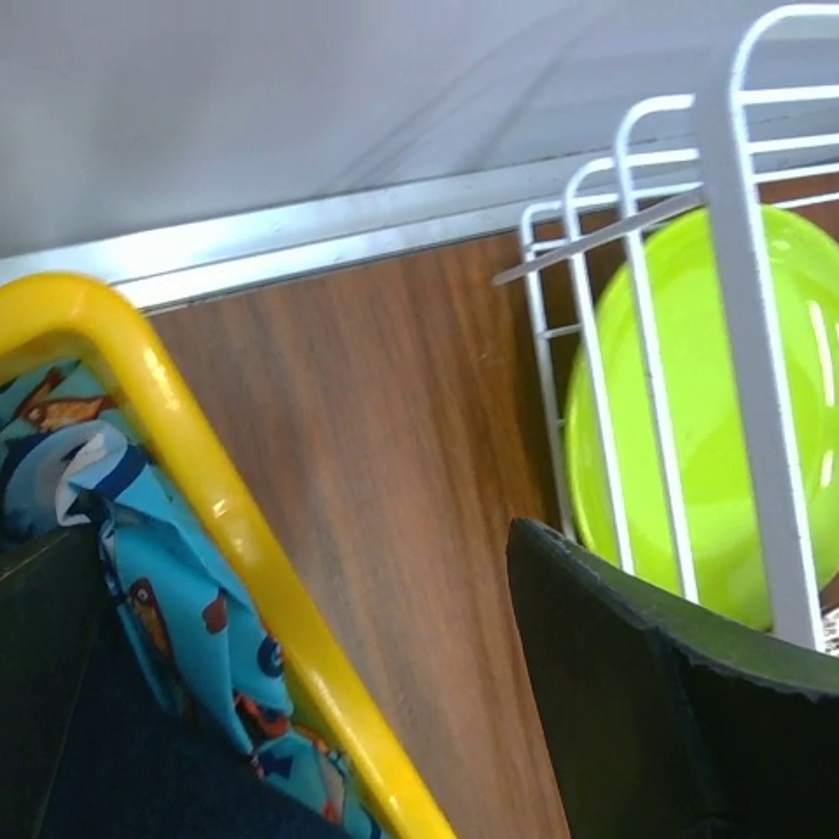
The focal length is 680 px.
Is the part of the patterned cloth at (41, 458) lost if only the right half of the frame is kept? Yes
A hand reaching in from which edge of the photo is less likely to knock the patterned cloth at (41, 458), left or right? Right
